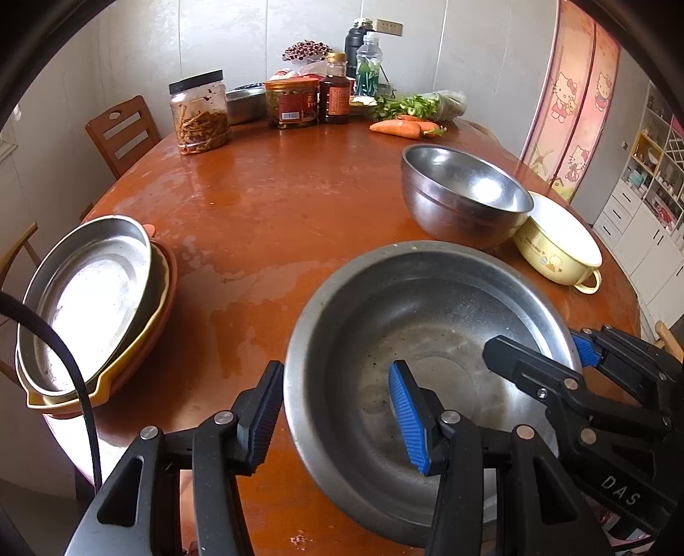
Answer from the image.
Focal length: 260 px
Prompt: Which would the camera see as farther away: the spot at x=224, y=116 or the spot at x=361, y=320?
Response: spot at x=224, y=116

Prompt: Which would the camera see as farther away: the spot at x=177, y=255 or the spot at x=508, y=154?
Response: spot at x=508, y=154

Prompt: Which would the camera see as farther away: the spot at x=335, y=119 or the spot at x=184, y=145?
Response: spot at x=335, y=119

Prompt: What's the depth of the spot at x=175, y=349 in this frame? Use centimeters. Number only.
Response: 14.0

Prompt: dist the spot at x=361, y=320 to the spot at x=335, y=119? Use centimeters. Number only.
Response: 45.7

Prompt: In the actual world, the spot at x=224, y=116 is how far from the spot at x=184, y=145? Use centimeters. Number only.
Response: 8.2

